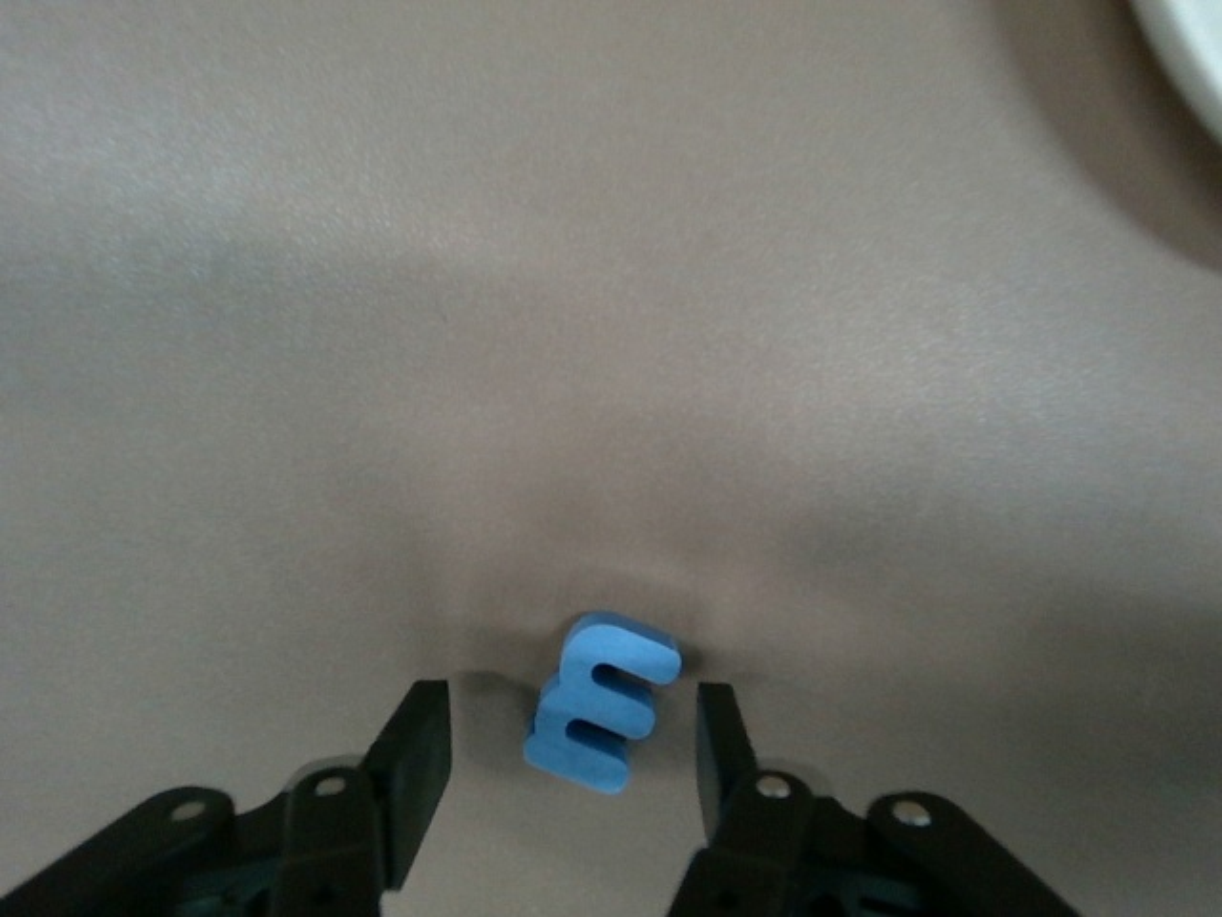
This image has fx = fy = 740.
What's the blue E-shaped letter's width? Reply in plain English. That'd be about 2.4 cm.
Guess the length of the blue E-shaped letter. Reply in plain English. I'd put the blue E-shaped letter at 3.7 cm.
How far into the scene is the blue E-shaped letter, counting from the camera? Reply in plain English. I'd say 15.5 cm.
